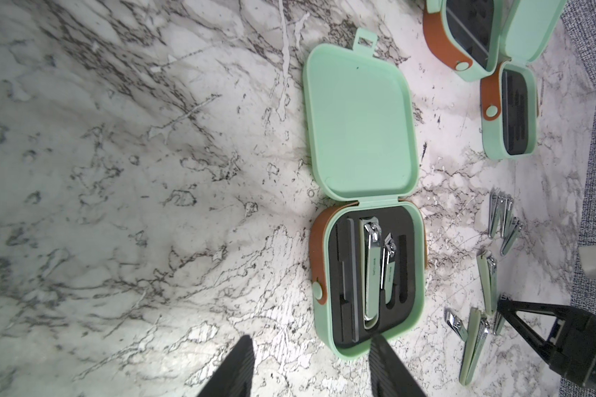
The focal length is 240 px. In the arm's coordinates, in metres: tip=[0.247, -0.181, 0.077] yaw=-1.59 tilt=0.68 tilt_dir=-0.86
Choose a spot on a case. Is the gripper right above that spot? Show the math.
Case: at (357, 93)
Spot straight below the gripper: (252, 293)
Gap right in the picture ≈ 0.085 m
Gap up in the picture ≈ 0.137 m
Picture right, in the arm's axes = (cos(yaw), sin(yaw)) = (cos(-1.59), sin(-1.59)) = (-0.019, -1.000)
Picture up, in the arm's axes = (-sin(yaw), cos(yaw)) = (1.000, -0.019)
Move = gap right * picture right + gap up * picture up = 0.085 * (-0.019, -1.000) + 0.137 * (1.000, -0.019) = (0.135, -0.088) m
New position = tip + move = (0.247, -0.181) + (0.135, -0.088) = (0.382, -0.269) m
Length of the move = sqrt(0.135^2 + (-0.088)^2) = 0.161 m
Lined up (within 0.02 m)? 0.161 >= 0.02, so no
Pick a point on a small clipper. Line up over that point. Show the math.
Small clipper: at (390, 248)
Spot straight below the gripper: (252, 293)
Gap right in the picture ≈ 0.112 m
Gap up in the picture ≈ 0.019 m
Picture right, in the arm's axes = (cos(yaw), sin(yaw)) = (cos(-1.59), sin(-1.59)) = (-0.019, -1.000)
Picture up, in the arm's axes = (-sin(yaw), cos(yaw)) = (1.000, -0.019)
Move = gap right * picture right + gap up * picture up = 0.112 * (-0.019, -1.000) + 0.019 * (1.000, -0.019) = (0.017, -0.112) m
New position = tip + move = (0.247, -0.181) + (0.017, -0.112) = (0.264, -0.293) m
Length of the move = sqrt(0.017^2 + (-0.112)^2) = 0.113 m
Lined up already (within 0.02 m)? 0.113 >= 0.02, so no
